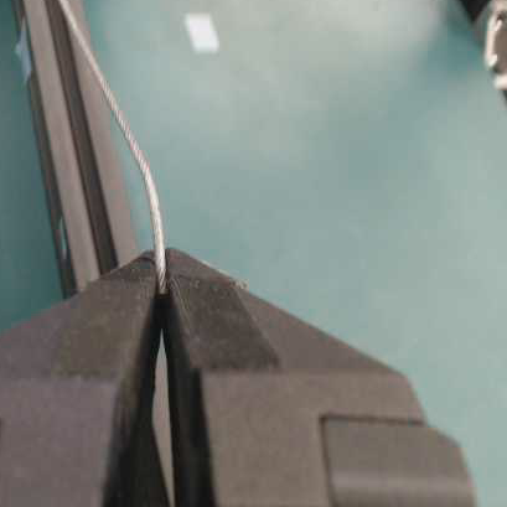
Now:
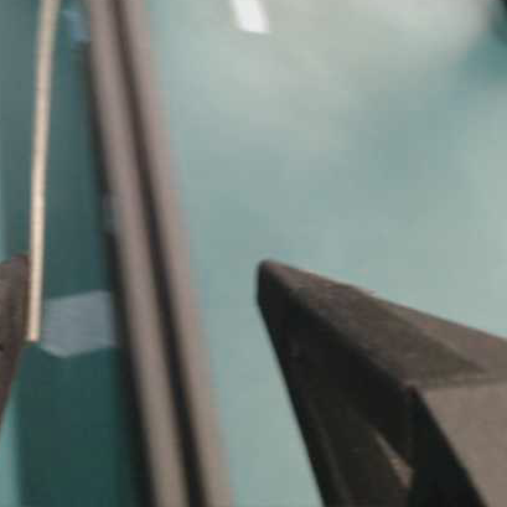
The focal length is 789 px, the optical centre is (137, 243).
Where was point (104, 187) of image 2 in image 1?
[59, 214]
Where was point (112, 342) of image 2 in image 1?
hidden
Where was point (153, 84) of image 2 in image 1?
[100, 107]
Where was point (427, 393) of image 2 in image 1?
on the gripper
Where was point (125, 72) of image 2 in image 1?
[72, 98]
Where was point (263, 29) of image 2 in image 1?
[217, 46]
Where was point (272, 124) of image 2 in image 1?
[232, 138]
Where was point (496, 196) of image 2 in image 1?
[468, 189]
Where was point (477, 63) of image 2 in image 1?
[438, 60]
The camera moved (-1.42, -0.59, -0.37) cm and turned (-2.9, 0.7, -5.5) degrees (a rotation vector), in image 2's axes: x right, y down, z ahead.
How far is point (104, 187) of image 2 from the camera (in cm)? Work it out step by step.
Match in image 1: (59, 214)
Lens distortion: small
With the camera's turn undone = (59, 214) rotated by (2.9, -0.7, 5.5) degrees = (54, 166)
Parallax in x = 54 - 104 = -50 px
Pixels from centre = 54 - 137 = -83 px
Depth = (focal length * move right - pixels from centre * move ahead) / parallax = (789 * (-1.42) - (-83) * (-0.37)) / (-50) = (-1120.38 - 30.71) / (-50) = -1151.09 / (-50) = 23.0 cm
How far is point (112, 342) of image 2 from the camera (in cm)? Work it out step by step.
Match in image 1: hidden, so can't triangulate
Depth by eye ≈ 23.6 cm
